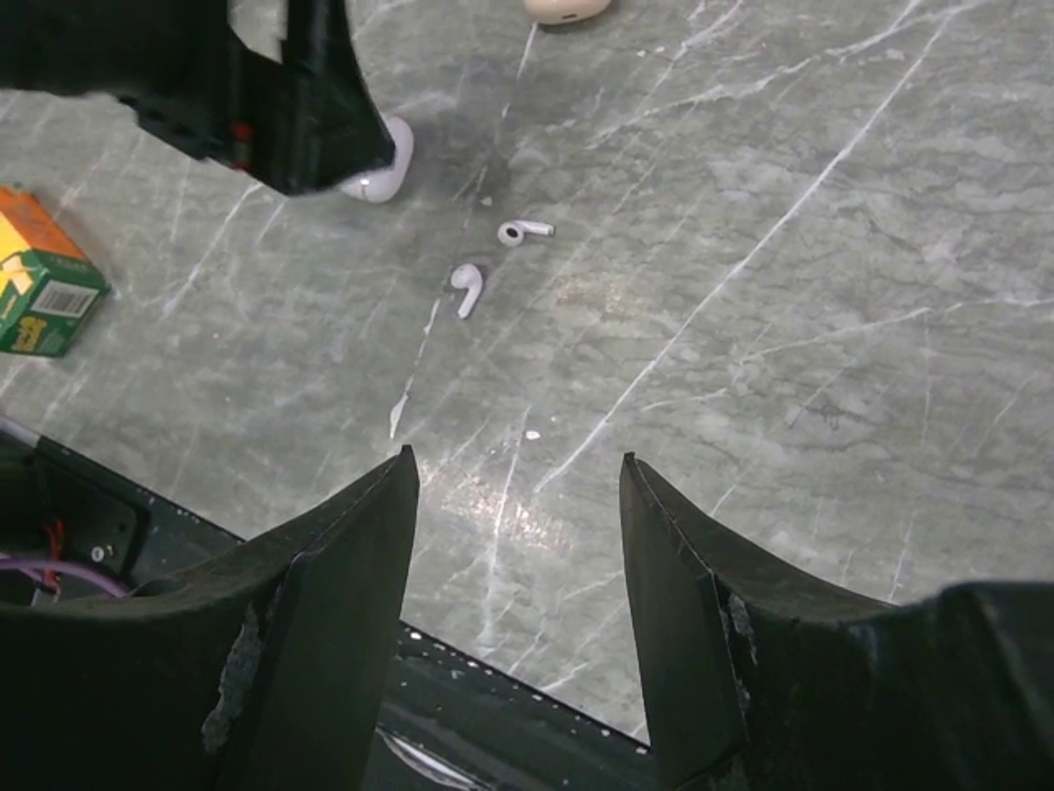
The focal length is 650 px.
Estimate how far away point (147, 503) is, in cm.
44.5
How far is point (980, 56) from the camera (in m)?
0.32
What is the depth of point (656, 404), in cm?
35.5
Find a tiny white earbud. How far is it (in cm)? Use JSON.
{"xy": [466, 279], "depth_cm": 38.0}
